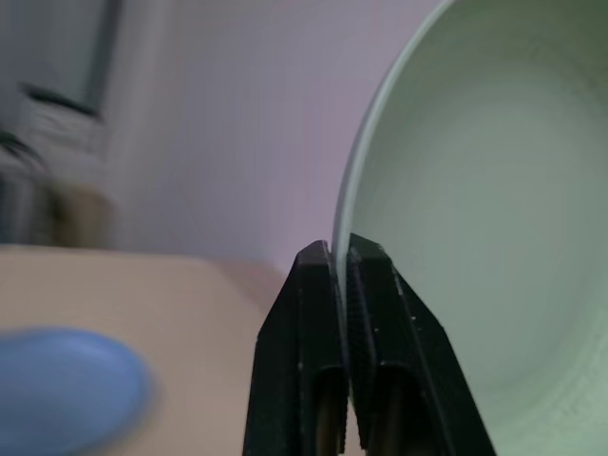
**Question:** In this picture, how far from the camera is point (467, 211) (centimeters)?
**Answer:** 12 cm

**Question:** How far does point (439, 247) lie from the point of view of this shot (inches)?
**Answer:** 5 in

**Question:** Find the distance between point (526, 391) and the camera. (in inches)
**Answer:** 6 in

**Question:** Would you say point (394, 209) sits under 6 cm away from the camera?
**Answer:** No

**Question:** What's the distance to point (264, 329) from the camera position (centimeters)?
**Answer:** 7 cm

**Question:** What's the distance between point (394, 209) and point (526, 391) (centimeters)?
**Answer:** 10 cm

